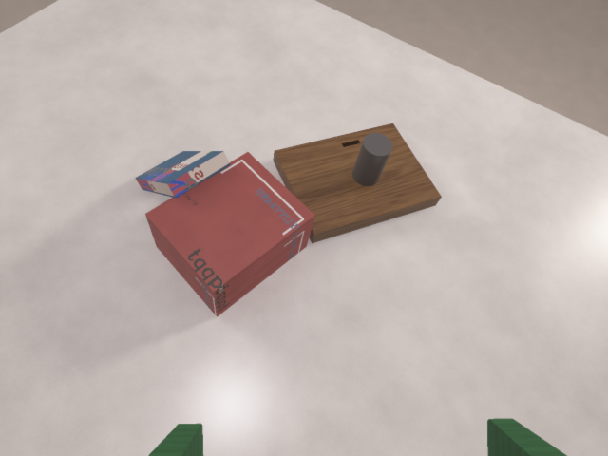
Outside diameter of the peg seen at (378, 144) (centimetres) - 2 centimetres
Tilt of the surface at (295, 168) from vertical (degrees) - 90 deg
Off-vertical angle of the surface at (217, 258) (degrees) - 90 deg
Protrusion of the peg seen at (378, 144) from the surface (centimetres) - 4 centimetres
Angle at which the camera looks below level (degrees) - 58 deg
